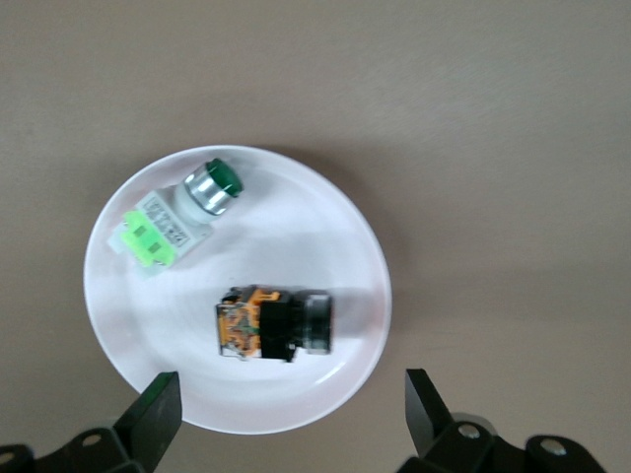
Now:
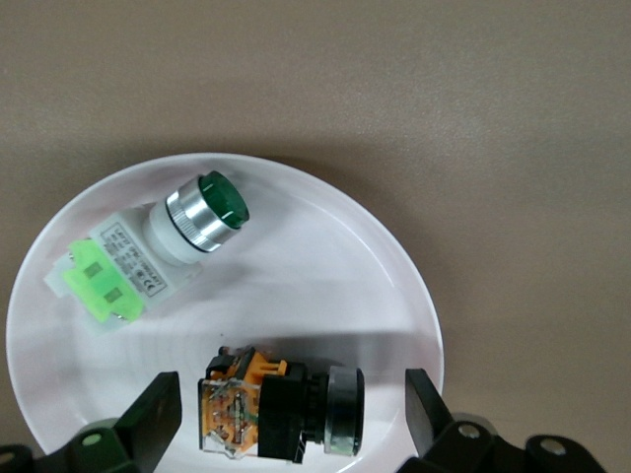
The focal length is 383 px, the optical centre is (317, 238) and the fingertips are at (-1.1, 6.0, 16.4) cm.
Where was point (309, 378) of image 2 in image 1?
[294, 302]
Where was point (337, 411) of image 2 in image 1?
[314, 322]
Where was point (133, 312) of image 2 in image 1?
[168, 259]
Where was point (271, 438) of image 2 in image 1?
[270, 344]
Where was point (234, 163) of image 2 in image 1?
[230, 151]
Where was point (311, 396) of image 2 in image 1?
[295, 313]
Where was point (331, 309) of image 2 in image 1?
[309, 255]
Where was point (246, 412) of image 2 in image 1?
[251, 326]
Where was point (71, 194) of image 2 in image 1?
[121, 182]
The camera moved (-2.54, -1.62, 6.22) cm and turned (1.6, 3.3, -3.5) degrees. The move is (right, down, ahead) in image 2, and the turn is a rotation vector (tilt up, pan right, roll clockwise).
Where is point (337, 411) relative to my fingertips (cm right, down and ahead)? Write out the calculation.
Same point in image 1: (314, 322)
Lens distortion: small
With the camera's turn undone = (314, 322) rotated by (-1.6, -3.3, 3.5) degrees = (286, 332)
Disparity in y = 332 − 411 = -79 px
Pixels from centre = 332 − 238 = 94 px
Depth = (focal length × move down − pixels from centre × move ahead) ÷ disparity = (383 × (-1.62) − 94 × 6.22) ÷ (-79) = (-620.46 − 584.68) ÷ (-79) = -1205.14 ÷ (-79) = 15.3 cm
Right of the camera = (x − centre x) × depth ÷ focal length = (337 − 317) × 15.3 ÷ 383 = 0.8 cm
Down from the camera = (y − centre y) × depth ÷ focal length = (411 − 238) × 15.3 ÷ 383 = 6.9 cm
From the fingertips = (right, down, depth) − fingertips = (0.8, 6.9, 15.3) − (-1.1, 6.0, 16.4) = (1.9, 0.9, -1.1) cm
If I closed now, would that point be between the fingertips? yes
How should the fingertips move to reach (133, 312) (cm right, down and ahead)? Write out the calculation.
Same point in image 1: (168, 259)
Lens distortion: small
With the camera's turn undone = (168, 259) rotated by (-1.6, -3.3, 3.5) degrees = (140, 260)
Disparity in y = 260 − 312 = -52 px
Pixels from centre = 260 − 238 = 22 px
Depth = (focal length × move down − pixels from centre × move ahead) ÷ disparity = (383 × (-1.62) − 22 × 6.22) ÷ (-52) = (-620.46 − 136.84) ÷ (-52) = -757.3 ÷ (-52) = 14.6 cm
Right of the camera = (x − centre x) × depth ÷ focal length = (133 − 317) × 14.6 ÷ 383 = -7.0 cm
Down from the camera = (y − centre y) × depth ÷ focal length = (312 − 238) × 14.6 ÷ 383 = 2.8 cm
From the fingertips = (right, down, depth) − fingertips = (-7.0, 2.8, 14.6) − (-1.1, 6.0, 16.4) = (-5.9, -3.2, -1.8) cm
If I closed now, would that point be between the fingertips? no
